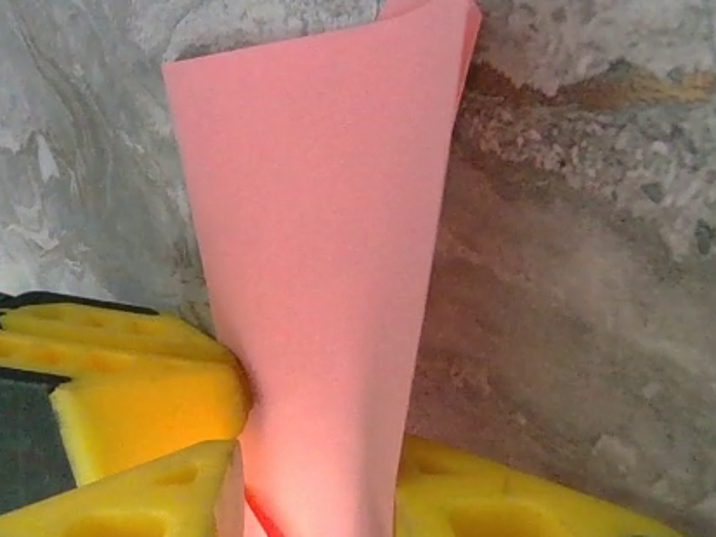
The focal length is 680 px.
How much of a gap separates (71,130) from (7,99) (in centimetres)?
7.1

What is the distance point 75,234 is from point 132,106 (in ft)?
0.266

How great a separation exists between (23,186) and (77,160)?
0.246 feet

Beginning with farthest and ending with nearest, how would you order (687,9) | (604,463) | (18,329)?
(18,329)
(604,463)
(687,9)

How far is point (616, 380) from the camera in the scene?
0.280 feet

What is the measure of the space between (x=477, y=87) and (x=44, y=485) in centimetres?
10.7

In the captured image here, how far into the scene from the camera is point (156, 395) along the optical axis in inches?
5.33

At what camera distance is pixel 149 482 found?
3.05 inches

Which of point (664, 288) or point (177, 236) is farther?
point (177, 236)

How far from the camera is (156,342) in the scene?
156mm

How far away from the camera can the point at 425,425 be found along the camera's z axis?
11.5 centimetres

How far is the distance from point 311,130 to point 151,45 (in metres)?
0.063

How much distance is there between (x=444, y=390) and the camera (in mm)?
109

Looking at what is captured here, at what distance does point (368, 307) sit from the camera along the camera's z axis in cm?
11.3

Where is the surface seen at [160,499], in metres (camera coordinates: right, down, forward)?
(-0.021, 0.025, 0.073)

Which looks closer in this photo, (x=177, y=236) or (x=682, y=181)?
(x=682, y=181)

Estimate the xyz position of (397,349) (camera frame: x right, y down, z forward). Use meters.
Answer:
(0.006, 0.013, 0.109)

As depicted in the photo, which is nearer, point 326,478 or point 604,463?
point 604,463

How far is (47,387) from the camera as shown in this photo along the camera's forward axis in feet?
0.407

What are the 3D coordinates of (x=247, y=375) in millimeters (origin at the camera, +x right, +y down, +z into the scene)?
(-25, 24, 151)

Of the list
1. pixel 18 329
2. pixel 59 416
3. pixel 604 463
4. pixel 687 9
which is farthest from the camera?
pixel 18 329

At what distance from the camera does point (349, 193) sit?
0.109 m

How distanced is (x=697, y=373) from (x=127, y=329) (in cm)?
12.8
